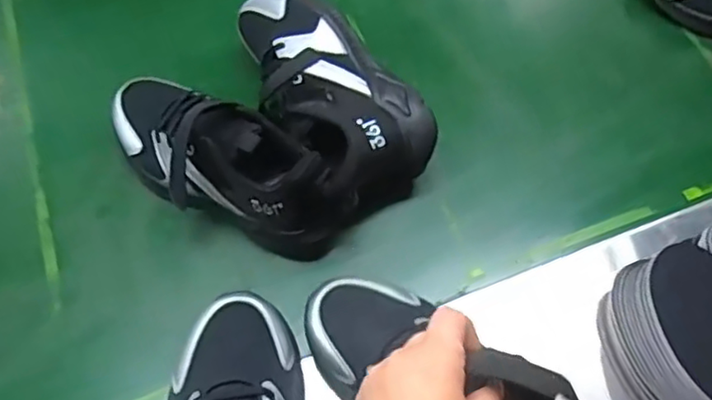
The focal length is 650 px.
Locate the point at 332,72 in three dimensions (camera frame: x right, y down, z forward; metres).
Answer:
(-0.020, -0.107, 0.547)

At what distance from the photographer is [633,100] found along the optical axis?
2.089ft

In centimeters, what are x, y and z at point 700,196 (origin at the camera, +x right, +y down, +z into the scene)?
(31.6, -0.3, 59.5)

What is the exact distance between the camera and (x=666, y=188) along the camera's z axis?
1.976 feet

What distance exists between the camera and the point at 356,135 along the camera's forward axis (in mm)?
528

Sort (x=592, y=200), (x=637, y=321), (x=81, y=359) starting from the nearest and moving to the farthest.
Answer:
(x=637, y=321), (x=81, y=359), (x=592, y=200)

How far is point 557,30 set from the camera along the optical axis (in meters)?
0.691

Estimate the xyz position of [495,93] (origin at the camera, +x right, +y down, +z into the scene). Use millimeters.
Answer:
(138, -106, 646)

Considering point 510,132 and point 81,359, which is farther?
point 510,132

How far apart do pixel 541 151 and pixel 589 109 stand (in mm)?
72

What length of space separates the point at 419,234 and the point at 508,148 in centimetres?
12.0

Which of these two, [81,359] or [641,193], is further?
[641,193]

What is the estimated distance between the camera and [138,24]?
2.243ft

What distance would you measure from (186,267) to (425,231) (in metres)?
0.208

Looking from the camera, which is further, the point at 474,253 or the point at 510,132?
the point at 510,132

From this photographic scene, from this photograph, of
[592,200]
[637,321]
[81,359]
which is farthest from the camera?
[592,200]

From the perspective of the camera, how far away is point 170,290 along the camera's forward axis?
0.549 meters

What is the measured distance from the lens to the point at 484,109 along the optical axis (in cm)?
63.5

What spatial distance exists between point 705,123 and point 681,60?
7.3 centimetres

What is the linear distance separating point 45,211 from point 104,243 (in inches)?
2.53

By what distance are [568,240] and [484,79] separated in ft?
0.621

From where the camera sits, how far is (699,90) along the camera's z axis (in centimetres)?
65.1

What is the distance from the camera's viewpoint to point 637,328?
18.35 inches
